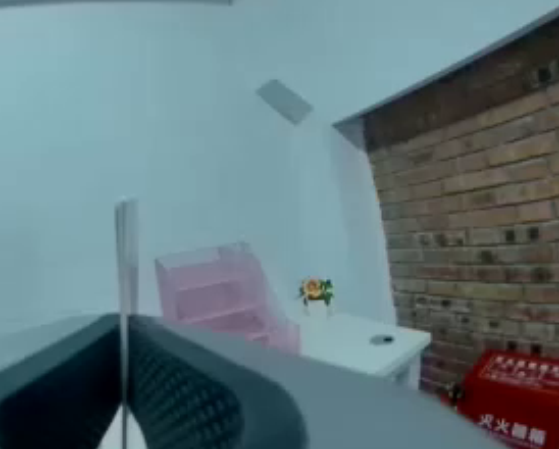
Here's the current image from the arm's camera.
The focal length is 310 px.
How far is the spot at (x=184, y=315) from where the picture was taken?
around 72.7 cm
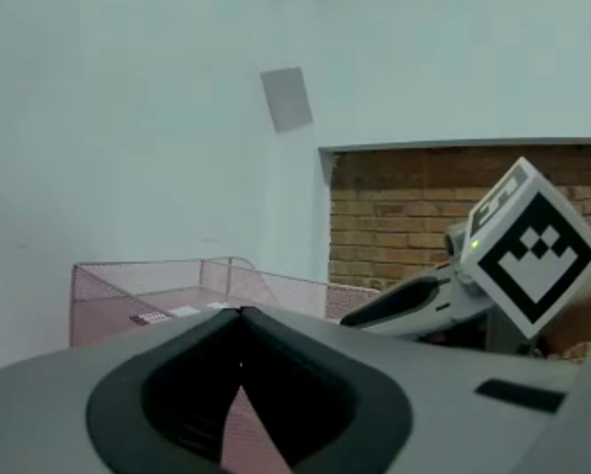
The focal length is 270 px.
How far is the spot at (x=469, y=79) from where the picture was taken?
around 75.6 cm
